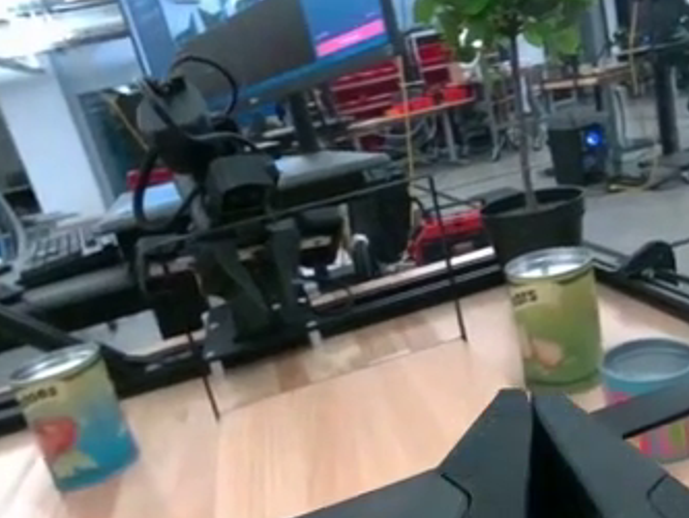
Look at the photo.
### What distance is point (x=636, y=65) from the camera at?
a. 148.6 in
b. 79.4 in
a

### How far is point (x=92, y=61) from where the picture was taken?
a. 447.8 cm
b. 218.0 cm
a

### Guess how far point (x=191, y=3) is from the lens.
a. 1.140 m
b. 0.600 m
a

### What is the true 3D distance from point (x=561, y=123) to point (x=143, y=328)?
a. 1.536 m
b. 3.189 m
b

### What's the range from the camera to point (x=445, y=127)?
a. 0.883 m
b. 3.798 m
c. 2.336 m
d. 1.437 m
b

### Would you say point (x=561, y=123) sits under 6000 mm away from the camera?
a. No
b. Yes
b

